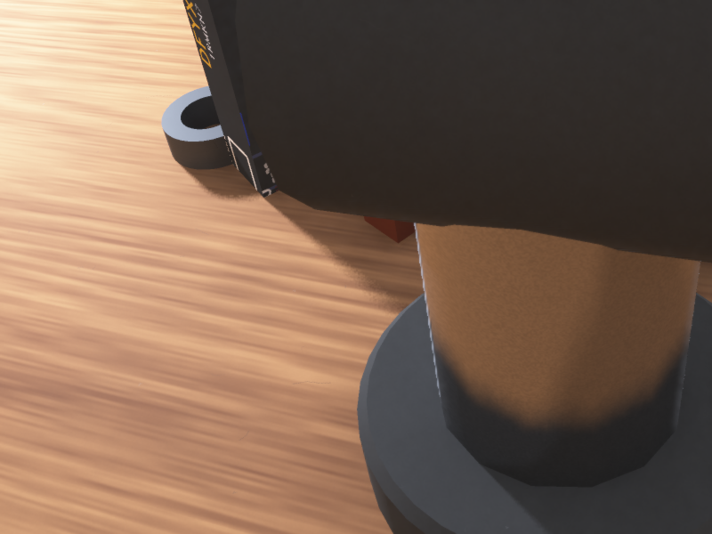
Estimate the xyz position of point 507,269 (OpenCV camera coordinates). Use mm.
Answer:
(38, 1, 239)

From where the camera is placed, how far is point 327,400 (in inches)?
15.15

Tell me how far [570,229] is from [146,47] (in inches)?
18.39

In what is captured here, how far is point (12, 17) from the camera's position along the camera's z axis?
0.681 m

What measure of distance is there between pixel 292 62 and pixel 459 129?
1.55 inches

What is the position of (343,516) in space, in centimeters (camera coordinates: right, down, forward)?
(-0.4, 9.1, 34.5)

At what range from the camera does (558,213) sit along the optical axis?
0.681 ft

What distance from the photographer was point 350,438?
0.369 meters

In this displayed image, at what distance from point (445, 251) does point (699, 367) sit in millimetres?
126

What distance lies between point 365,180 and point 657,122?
69 mm

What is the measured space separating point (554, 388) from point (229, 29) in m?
0.238

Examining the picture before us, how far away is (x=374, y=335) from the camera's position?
407 millimetres

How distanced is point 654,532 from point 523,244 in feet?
0.371

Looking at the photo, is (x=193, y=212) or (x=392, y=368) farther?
(x=193, y=212)

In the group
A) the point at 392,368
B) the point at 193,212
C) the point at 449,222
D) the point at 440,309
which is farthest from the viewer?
the point at 193,212

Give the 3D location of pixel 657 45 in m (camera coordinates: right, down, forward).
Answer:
(0.055, -0.041, 0.173)

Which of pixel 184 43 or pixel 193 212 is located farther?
pixel 184 43

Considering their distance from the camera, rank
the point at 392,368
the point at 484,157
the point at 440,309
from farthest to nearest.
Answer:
1. the point at 392,368
2. the point at 440,309
3. the point at 484,157

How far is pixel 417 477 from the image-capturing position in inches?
12.24

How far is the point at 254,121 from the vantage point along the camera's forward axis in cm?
21.6

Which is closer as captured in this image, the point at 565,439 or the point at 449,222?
the point at 449,222

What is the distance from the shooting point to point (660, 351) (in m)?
0.265

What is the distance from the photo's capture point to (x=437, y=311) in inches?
10.97
